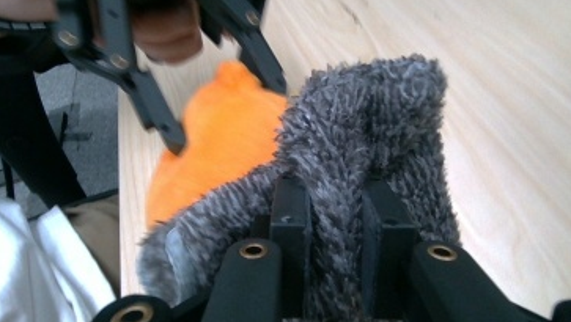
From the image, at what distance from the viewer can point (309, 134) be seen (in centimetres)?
9.3

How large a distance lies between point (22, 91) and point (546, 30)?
559 millimetres

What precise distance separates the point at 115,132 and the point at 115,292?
3.776 feet

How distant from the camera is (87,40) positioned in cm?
15.9

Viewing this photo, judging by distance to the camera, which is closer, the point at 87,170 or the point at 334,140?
the point at 334,140

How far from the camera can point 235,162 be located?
0.14 metres

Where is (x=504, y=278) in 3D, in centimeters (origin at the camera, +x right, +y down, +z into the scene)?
(13.0, 7.0, 19.6)

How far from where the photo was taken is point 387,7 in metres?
0.39

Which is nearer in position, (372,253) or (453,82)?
(372,253)

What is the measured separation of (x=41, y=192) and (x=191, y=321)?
1.819 feet

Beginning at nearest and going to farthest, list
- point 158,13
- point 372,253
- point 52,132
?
point 372,253 → point 158,13 → point 52,132

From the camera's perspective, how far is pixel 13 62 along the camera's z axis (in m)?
0.32

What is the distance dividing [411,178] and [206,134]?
0.294ft

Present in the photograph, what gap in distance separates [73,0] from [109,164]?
1193 millimetres

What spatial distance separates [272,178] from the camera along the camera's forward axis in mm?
94

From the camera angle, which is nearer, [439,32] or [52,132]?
[439,32]

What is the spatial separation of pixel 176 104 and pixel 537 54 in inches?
13.40

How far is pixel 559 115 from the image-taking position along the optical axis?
26.6 cm

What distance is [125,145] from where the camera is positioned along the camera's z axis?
0.30 meters

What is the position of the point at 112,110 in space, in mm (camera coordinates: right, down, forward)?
(-697, -202, 1398)

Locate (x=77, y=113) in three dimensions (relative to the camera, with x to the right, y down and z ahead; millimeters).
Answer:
(-846, -192, 1415)

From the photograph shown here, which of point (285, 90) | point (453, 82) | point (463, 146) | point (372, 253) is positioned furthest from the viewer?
point (453, 82)

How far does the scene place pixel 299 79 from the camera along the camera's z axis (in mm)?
329
